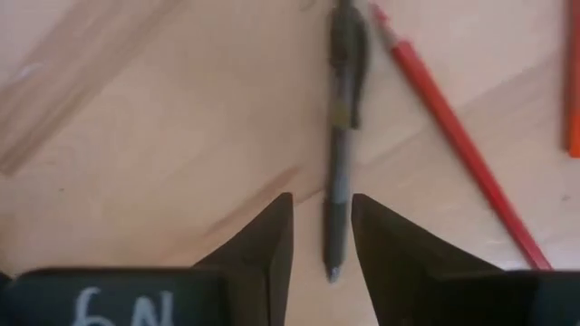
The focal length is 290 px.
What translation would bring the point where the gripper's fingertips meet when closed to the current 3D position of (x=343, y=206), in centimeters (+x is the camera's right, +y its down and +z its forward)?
(1.5, 0.2, 3.1)

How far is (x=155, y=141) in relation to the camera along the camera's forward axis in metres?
0.131

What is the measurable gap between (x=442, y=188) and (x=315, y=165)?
61 mm

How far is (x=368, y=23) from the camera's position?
106mm

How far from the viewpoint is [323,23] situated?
10.6 cm

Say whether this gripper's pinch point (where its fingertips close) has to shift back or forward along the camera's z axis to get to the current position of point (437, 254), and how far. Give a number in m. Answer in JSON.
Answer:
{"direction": "back", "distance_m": 0.045}

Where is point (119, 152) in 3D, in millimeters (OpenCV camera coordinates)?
(-78, -5, 135)

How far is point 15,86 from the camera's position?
122mm

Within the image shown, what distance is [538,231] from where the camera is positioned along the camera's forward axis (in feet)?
0.486

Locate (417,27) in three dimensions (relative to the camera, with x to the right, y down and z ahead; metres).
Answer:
(0.047, -0.049, 0.106)

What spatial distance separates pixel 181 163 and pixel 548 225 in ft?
0.599

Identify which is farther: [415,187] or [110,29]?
[415,187]

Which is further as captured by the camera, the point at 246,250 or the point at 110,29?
the point at 110,29

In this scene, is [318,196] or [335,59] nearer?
[335,59]

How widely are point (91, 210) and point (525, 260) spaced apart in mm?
231

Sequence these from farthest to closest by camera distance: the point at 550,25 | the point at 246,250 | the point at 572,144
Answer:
the point at 572,144 → the point at 550,25 → the point at 246,250

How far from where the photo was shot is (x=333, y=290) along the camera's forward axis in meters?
0.173

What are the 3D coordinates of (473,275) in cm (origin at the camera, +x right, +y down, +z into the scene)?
(3.3, 2.0, 5.2)

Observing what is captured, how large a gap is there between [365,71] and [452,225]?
0.092 m

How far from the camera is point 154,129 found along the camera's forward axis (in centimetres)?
12.9

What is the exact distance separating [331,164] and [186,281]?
10.4 cm

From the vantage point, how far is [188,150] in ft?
0.437

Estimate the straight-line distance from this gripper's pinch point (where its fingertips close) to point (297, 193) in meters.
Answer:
0.033

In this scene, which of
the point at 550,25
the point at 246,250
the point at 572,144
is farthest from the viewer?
the point at 572,144

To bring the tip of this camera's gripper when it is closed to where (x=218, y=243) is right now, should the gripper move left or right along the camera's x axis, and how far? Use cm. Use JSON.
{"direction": "left", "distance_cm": 2.6}

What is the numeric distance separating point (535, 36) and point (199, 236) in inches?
6.64

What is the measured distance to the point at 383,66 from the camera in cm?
11.3
